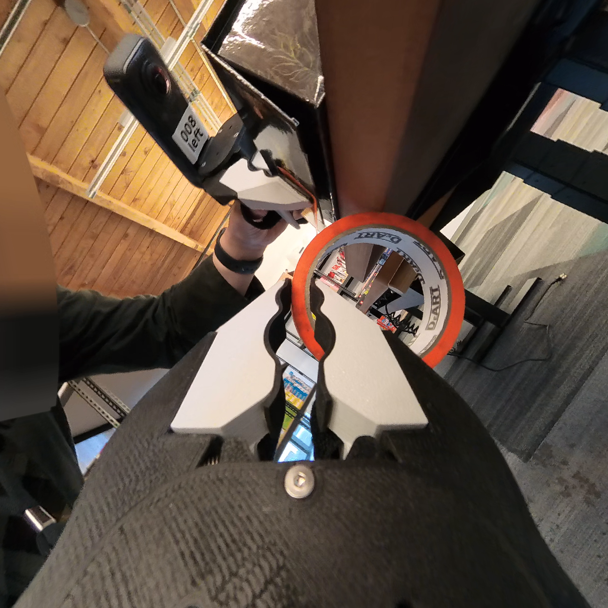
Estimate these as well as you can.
Input: Looking at this photo, what's the depth of point column 209, row 53?
Output: ~10.0 centimeters
Input: Looking at this photo, what's the depth of the wood-plank ceiling located at column 98, row 213?
Output: ~265.1 centimeters
Input: Looking at this photo, what's the depth of the brown panel located at column 378, row 98?
Output: ~7.6 centimeters
Input: Looking at this photo, what's the depth of the orange tape roll located at column 378, row 224?
Output: ~14.1 centimeters
Input: Looking at this photo, what's the depth of point column 522, row 220?
Output: ~214.7 centimeters
